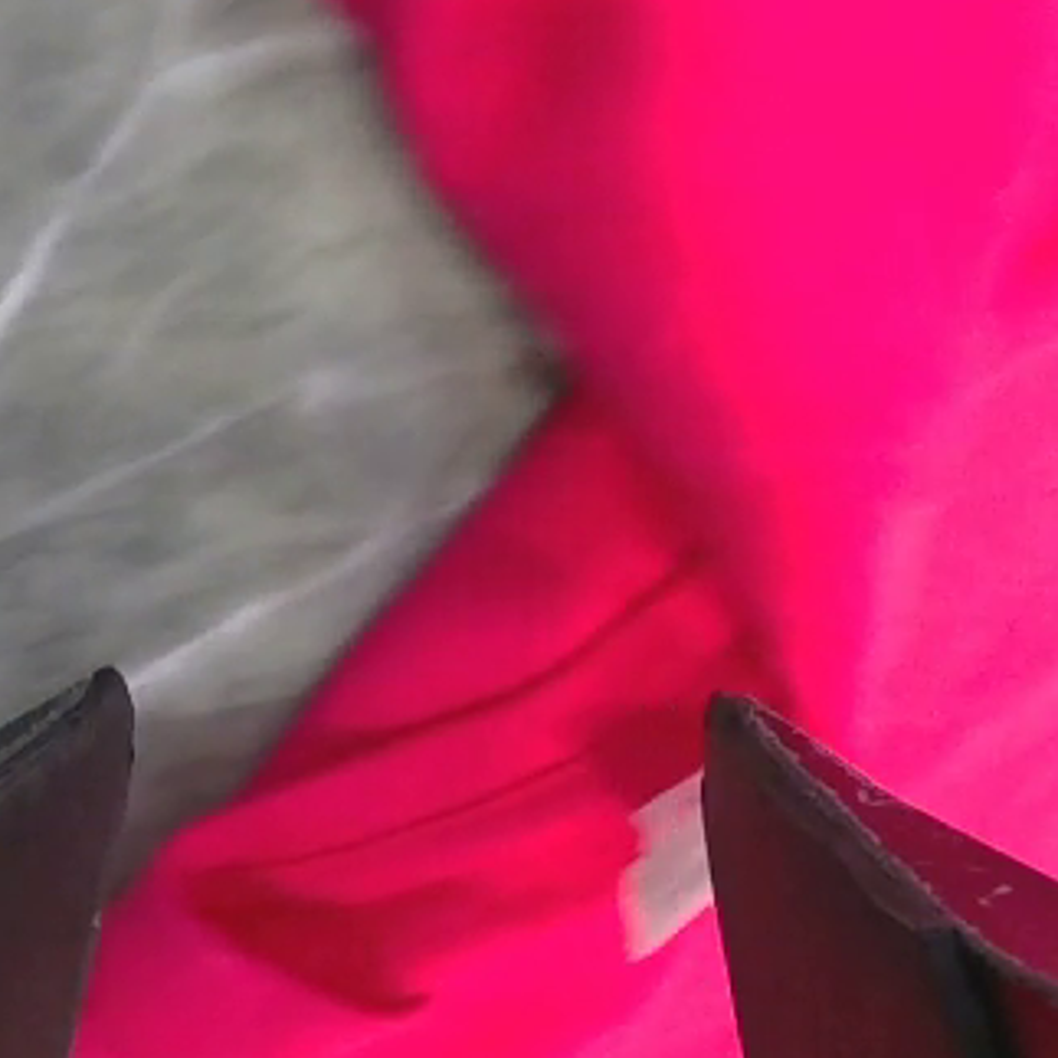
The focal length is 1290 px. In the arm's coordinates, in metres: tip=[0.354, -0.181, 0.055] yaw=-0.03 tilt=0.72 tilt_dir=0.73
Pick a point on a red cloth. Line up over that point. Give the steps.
Red cloth: at (987, 168)
Where the gripper would land: (260, 579)
Error right in the picture ~ 0.142 m
Error up in the picture ~ 0.050 m
Picture right, in the arm's axes = (cos(yaw), sin(yaw)) = (cos(-0.03), sin(-0.03)) = (1.000, -0.030)
Picture up, in the arm's axes = (-sin(yaw), cos(yaw)) = (0.030, 1.000)
Move = error right * picture right + error up * picture up = 0.142 * (1.000, -0.030) + 0.050 * (0.030, 1.000) = (0.143, 0.046) m
Goal = tip + move = (0.354, -0.181) + (0.143, 0.046) = (0.497, -0.135) m
Length of the move = sqrt(0.143**2 + 0.046**2) = 0.150 m
Lined up before the move (within 0.02 m)? 0.150 >= 0.02, so no
